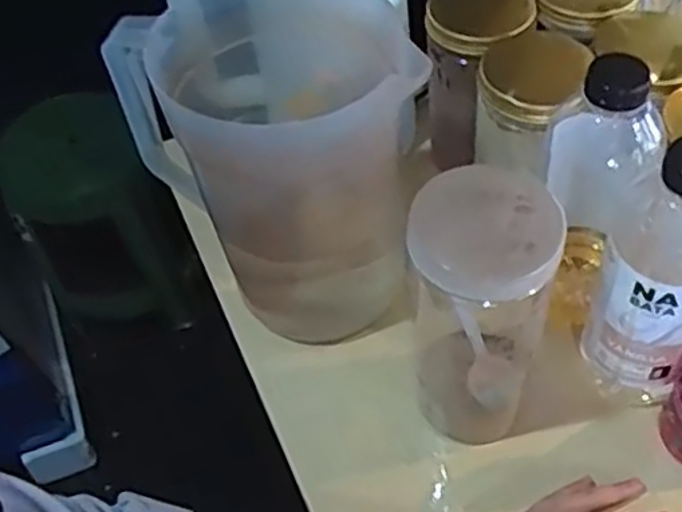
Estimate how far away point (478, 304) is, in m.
0.503
